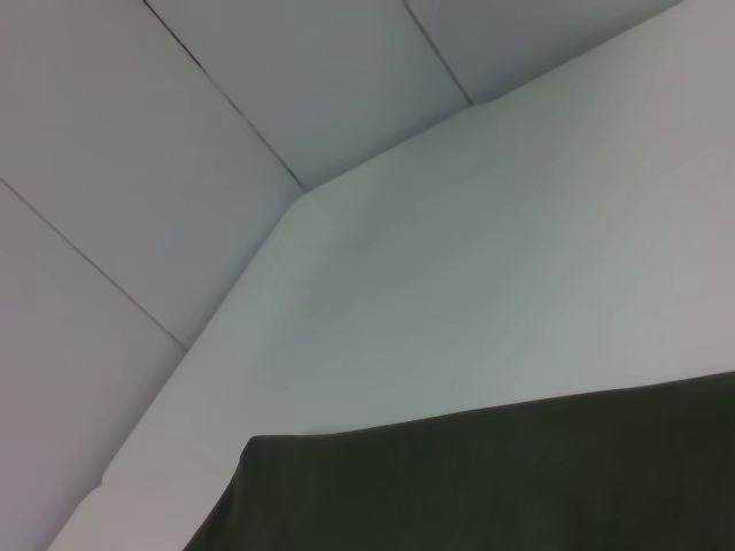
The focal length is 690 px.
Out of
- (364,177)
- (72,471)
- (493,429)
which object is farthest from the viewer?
(364,177)

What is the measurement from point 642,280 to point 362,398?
25.2cm

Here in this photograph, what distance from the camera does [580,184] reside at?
635 mm

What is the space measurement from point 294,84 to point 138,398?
1.741 feet

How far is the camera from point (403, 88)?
102.2cm

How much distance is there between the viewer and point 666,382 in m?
0.40

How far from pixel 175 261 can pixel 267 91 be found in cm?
31.5

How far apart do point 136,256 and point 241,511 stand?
543 millimetres

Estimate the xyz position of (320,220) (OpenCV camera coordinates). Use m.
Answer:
(-0.080, -0.088, 1.056)

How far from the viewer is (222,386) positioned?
83.4 cm

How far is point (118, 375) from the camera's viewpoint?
95.8 centimetres

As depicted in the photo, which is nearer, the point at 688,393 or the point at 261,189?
the point at 688,393

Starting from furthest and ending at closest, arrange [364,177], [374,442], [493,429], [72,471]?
[364,177] > [72,471] > [374,442] > [493,429]

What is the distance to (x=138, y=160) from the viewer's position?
1.04 metres

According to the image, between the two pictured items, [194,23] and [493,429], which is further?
[194,23]

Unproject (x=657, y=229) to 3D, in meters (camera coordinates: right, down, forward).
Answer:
(0.208, -0.037, 0.515)

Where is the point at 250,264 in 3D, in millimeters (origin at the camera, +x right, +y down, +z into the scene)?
(-199, -23, 1127)

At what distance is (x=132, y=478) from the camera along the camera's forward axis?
2.632 feet

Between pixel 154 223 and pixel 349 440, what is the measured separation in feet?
1.99

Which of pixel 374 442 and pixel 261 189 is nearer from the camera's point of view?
pixel 374 442

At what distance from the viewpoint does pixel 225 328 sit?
97.6 cm

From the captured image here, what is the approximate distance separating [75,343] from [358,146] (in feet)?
1.71

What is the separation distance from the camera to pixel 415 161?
3.207ft
